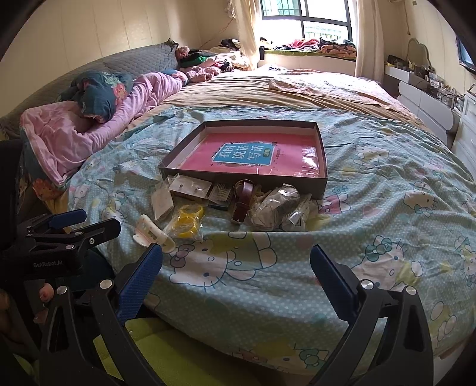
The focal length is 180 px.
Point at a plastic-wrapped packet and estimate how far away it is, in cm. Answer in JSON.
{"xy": [281, 201], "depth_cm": 23.2}
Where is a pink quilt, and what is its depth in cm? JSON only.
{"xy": [86, 137], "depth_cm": 48.9}
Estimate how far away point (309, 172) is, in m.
0.313
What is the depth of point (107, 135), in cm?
60.4
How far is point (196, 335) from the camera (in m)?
0.177
